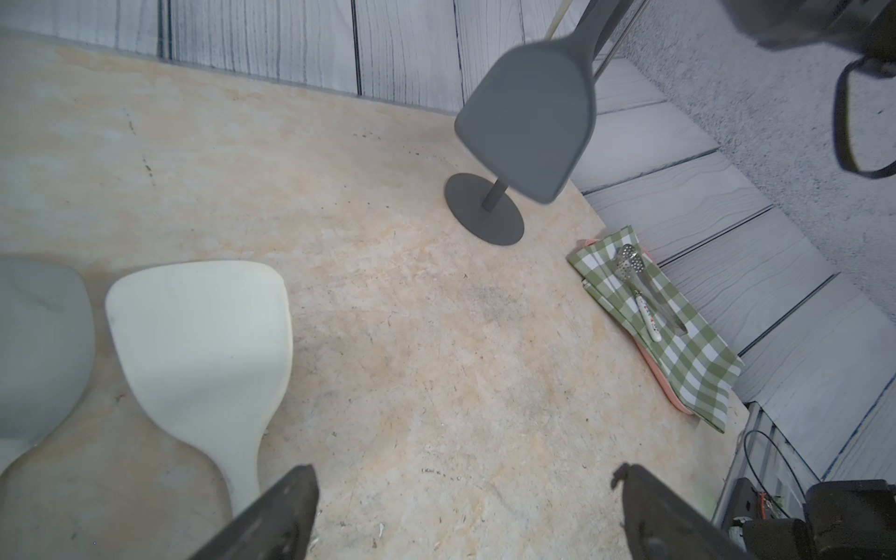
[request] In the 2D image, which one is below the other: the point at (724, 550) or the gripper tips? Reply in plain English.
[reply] In the 2D image, the point at (724, 550) is below the gripper tips.
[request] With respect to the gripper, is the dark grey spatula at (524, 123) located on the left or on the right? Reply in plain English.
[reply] Right, judging by the image.
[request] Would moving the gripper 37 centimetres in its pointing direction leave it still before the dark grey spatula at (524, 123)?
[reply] No
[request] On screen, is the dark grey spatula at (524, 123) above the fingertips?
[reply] Yes.
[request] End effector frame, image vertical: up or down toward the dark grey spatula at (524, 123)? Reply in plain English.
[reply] Up in the wrist-cam view.
